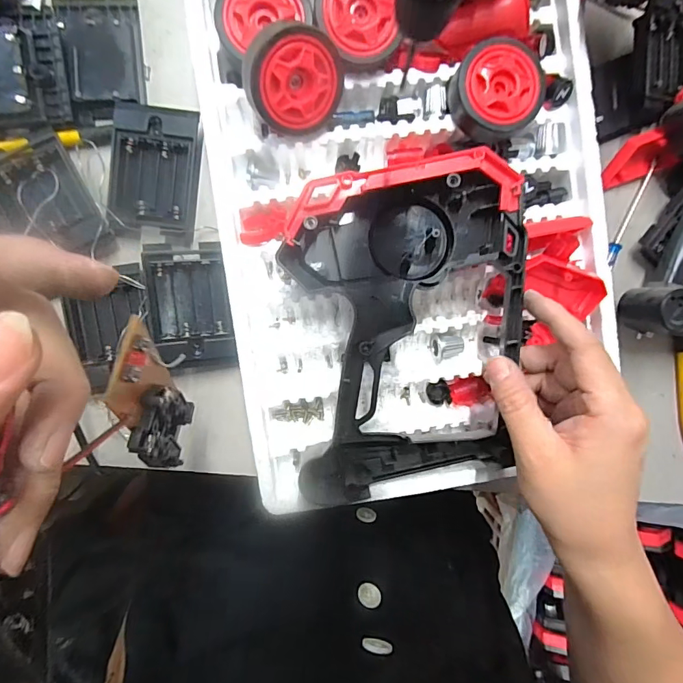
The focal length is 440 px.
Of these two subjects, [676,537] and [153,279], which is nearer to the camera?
[153,279]

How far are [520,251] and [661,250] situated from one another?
146mm

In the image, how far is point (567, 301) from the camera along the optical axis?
0.289 metres

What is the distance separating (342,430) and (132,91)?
0.259 meters

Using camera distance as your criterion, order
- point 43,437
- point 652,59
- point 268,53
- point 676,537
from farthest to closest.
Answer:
1. point 676,537
2. point 652,59
3. point 268,53
4. point 43,437

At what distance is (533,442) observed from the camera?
0.742 ft

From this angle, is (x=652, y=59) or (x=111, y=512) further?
(x=111, y=512)

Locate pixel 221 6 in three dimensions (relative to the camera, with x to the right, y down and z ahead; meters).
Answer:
(-0.071, -0.197, 0.259)

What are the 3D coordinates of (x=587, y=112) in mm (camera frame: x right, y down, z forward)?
(163, -152, 288)

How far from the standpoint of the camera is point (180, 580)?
0.356 m

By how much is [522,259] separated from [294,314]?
0.152 meters

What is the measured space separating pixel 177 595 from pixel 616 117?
1.645 feet

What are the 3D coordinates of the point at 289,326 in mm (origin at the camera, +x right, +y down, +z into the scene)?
(-37, -10, 309)

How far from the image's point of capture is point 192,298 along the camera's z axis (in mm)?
302

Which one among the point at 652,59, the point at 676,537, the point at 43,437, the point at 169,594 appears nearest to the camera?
the point at 43,437

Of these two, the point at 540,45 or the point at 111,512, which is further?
the point at 111,512

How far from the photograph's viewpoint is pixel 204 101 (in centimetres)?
26.9

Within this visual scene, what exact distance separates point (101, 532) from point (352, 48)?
0.599 m

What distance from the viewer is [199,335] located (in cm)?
30.3

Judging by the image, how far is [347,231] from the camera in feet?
0.914

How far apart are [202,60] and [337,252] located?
0.143 metres

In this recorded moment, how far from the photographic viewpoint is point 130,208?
0.975 ft

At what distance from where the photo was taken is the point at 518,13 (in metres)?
0.277
